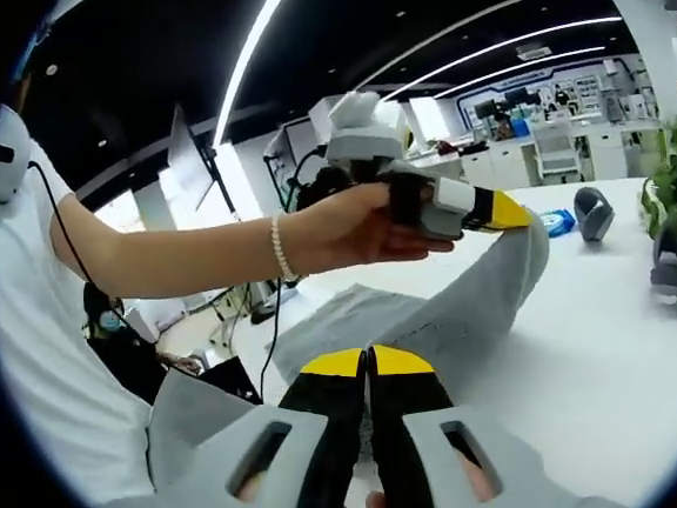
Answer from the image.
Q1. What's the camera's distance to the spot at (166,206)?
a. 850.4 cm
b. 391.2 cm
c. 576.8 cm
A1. b

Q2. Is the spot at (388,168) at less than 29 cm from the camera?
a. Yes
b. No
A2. a

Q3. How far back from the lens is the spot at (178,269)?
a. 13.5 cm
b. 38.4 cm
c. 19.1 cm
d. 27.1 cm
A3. c

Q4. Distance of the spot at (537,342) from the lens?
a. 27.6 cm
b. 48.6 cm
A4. a

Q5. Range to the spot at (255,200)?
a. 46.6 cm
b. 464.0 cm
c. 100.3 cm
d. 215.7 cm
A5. b

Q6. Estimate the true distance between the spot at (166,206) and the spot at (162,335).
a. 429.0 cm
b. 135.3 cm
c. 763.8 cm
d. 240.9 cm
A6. d

